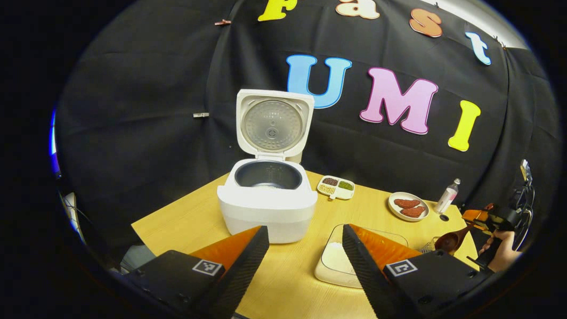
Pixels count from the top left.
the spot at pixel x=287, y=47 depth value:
706 millimeters
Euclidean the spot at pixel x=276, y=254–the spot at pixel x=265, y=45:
1058 millimeters
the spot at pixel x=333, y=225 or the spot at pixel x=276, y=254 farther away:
The spot at pixel x=333, y=225
